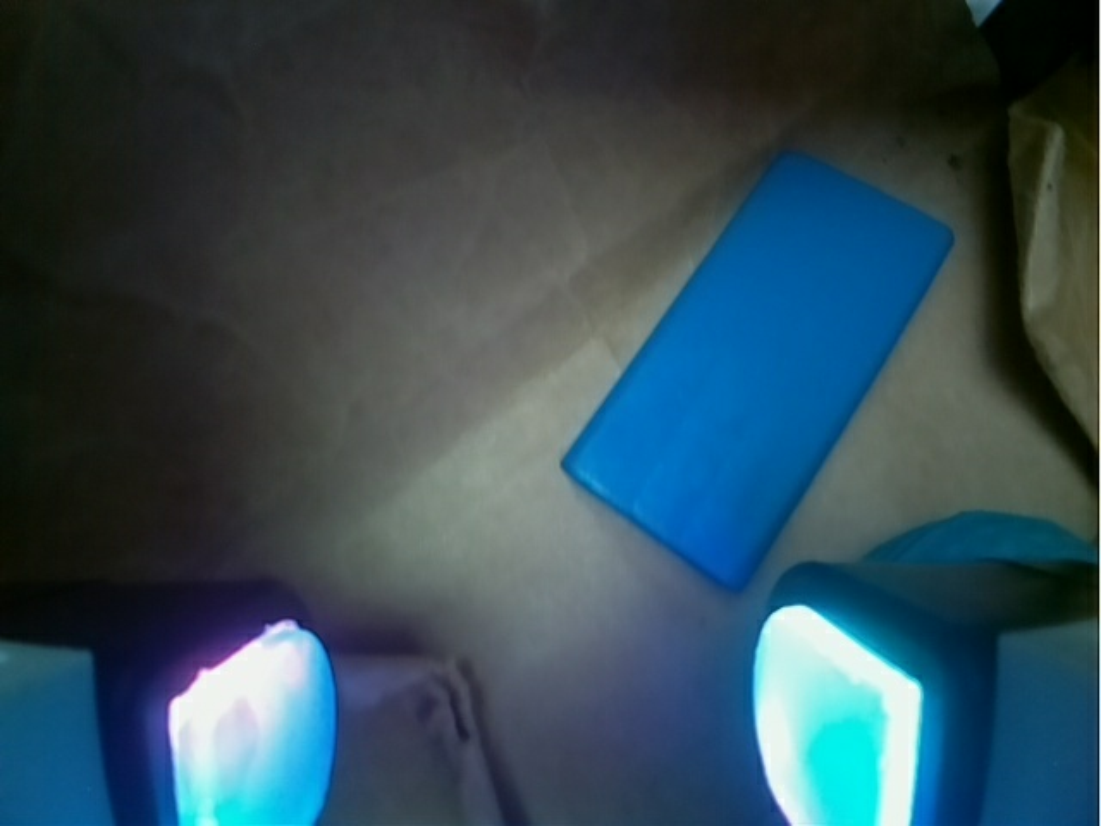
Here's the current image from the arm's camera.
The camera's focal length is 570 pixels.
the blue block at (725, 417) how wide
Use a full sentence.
The estimated width of the blue block at (725, 417) is 2.9 cm.
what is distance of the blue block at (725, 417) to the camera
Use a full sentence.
Relative to the camera, the blue block at (725, 417) sits at a depth of 7.8 cm.
